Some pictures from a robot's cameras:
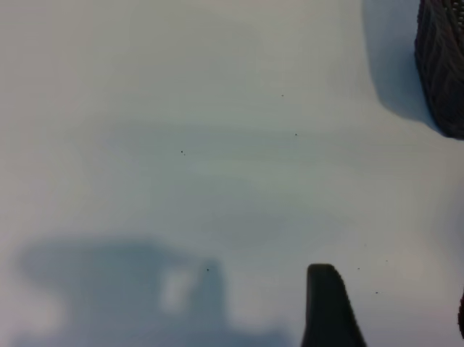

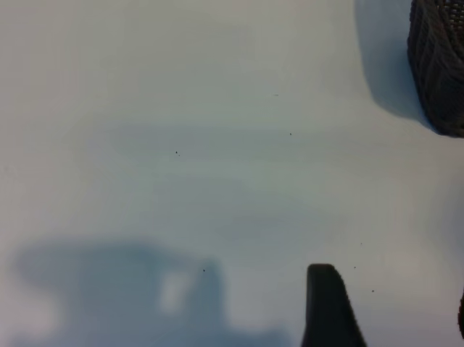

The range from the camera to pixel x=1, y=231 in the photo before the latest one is 10 in.
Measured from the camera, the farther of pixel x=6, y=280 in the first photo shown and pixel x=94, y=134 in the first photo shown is pixel x=94, y=134 in the first photo shown.
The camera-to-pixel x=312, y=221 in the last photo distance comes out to 11 in.
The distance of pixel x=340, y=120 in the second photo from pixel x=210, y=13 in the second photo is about 7 in.
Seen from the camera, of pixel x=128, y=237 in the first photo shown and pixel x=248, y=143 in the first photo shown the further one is pixel x=248, y=143 in the first photo shown.
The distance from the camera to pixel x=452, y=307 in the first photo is 10 in.
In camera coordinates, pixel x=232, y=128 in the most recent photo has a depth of 12 in.
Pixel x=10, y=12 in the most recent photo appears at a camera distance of 14 in.
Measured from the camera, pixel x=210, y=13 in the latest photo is 15 in away.
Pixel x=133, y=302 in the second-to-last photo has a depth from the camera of 9 in.
